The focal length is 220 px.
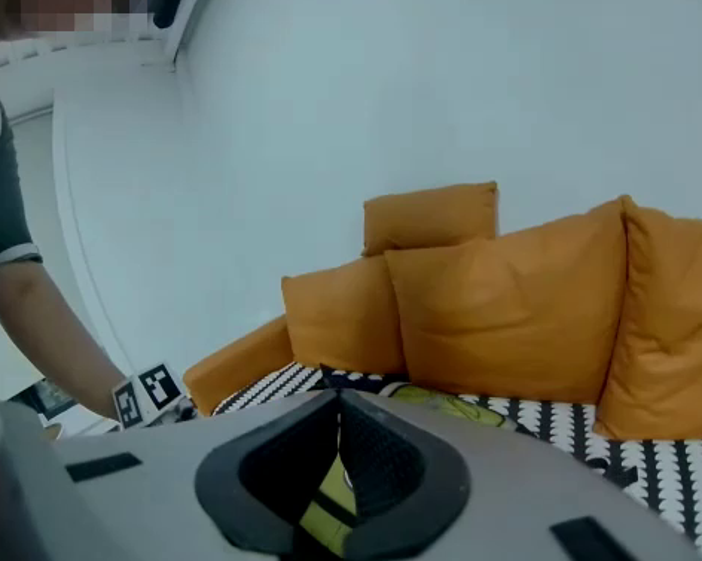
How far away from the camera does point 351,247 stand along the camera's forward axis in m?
0.74

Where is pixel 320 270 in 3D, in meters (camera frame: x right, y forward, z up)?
(-0.114, 0.833, 0.039)

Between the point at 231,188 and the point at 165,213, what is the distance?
21.01 inches

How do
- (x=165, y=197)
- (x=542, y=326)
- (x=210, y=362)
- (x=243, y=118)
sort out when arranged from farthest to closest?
(x=165, y=197), (x=243, y=118), (x=210, y=362), (x=542, y=326)

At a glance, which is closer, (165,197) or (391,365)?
(391,365)

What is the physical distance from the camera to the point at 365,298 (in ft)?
1.97

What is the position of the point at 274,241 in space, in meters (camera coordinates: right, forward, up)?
(-0.335, 0.949, 0.171)

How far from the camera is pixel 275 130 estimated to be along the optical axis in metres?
0.77

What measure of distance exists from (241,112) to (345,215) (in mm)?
777

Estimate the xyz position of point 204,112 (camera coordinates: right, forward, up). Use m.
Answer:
(-0.882, 1.038, 1.037)

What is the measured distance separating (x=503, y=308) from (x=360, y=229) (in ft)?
1.54

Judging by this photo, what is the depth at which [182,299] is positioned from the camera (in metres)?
1.19

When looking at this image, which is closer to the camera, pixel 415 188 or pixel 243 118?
pixel 415 188

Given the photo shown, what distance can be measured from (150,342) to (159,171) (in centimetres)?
106.6

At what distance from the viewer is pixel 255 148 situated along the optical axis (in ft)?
2.84

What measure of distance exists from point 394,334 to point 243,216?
0.92 metres

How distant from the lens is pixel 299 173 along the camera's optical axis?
772mm

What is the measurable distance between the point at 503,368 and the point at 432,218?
1.106 feet

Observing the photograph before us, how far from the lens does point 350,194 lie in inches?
27.05

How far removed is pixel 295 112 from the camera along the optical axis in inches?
27.70

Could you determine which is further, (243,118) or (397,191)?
(243,118)

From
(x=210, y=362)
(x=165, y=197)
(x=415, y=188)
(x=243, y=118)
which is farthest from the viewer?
(x=165, y=197)

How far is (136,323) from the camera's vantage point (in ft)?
3.23
